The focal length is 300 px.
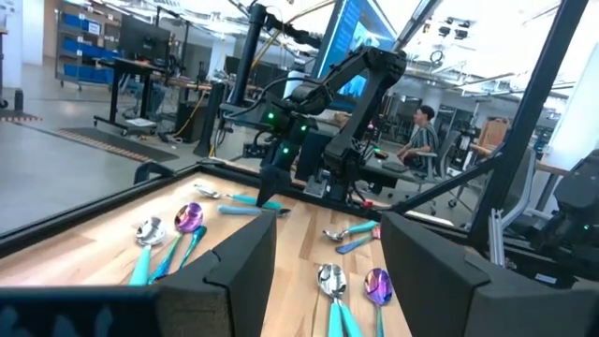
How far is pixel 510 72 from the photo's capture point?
4348 mm

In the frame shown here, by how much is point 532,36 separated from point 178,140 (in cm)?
517.7

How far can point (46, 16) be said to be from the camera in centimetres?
456.8

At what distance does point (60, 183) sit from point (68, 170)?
299 mm

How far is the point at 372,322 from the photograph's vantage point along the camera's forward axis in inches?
15.28

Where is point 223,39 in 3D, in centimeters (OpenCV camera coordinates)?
(-126.5, -210.9, 483.9)

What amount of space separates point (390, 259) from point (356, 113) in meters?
0.675

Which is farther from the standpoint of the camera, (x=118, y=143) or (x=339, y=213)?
(x=118, y=143)

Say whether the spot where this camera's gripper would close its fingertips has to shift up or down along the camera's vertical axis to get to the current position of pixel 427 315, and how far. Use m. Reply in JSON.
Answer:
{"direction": "down", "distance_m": 0.017}

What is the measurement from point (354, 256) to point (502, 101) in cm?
507.0

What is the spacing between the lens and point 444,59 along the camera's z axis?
4728mm

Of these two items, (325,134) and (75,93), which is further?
(75,93)

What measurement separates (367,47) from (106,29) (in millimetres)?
5564

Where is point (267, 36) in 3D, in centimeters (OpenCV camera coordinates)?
(-14.2, -54.7, 123.0)

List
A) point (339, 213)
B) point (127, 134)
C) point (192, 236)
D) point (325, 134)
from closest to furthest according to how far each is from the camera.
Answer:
point (192, 236)
point (339, 213)
point (325, 134)
point (127, 134)

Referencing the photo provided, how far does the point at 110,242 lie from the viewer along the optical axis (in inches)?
16.50

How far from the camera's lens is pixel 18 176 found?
2.354 metres

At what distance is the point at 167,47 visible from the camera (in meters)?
4.196

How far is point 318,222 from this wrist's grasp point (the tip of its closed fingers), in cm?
56.5

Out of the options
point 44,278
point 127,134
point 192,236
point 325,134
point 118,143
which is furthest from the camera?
point 127,134

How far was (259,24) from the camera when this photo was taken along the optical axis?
115.7cm

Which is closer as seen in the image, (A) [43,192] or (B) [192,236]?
(B) [192,236]

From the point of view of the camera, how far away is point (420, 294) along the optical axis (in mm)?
78

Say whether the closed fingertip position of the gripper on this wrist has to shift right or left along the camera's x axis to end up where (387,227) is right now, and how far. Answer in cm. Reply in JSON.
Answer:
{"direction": "right", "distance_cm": 1.8}

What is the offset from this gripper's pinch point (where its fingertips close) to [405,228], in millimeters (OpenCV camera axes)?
(20, -2, -20)

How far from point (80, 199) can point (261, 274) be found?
2.710 meters

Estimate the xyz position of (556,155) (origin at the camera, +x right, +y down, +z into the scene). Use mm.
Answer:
(2923, -178, 3447)
